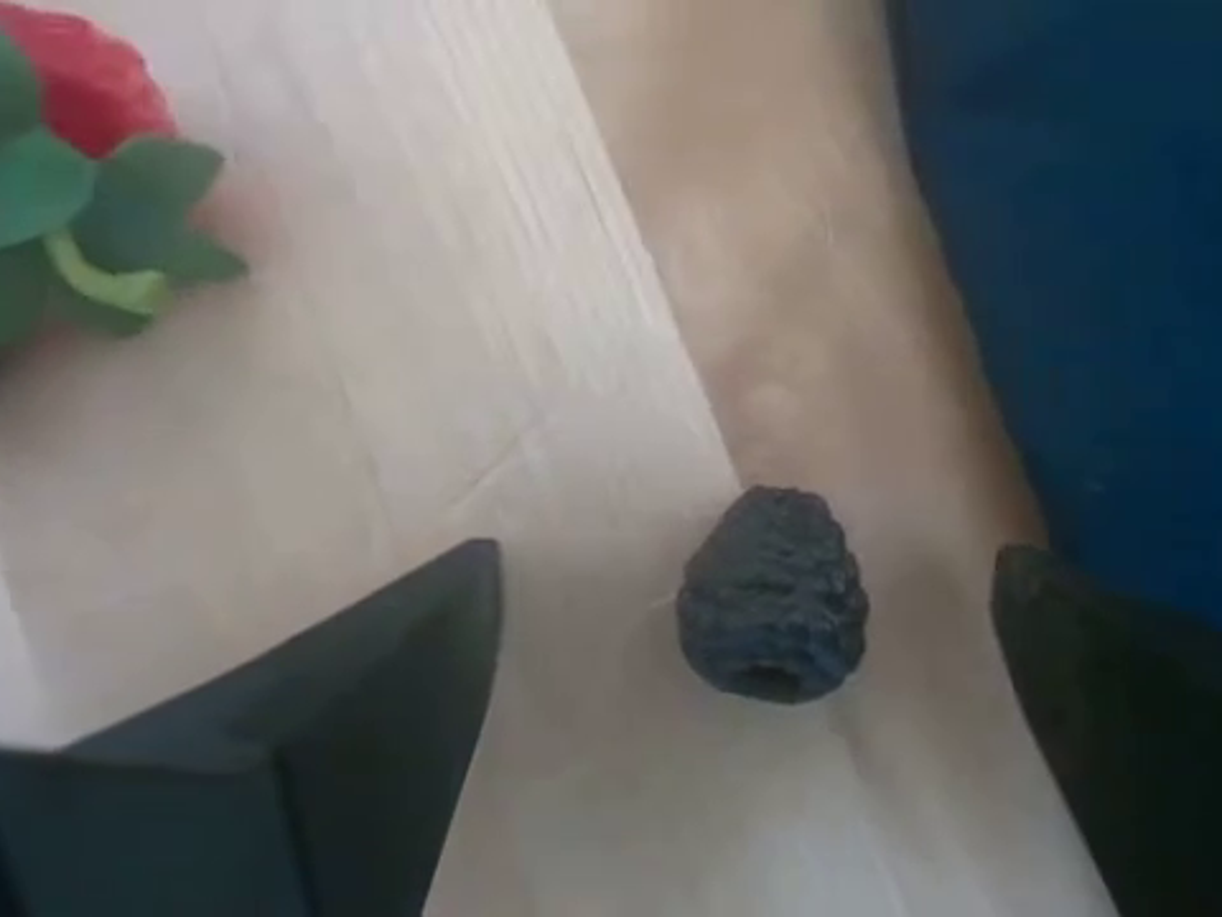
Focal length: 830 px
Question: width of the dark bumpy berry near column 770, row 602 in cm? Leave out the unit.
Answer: 2.1

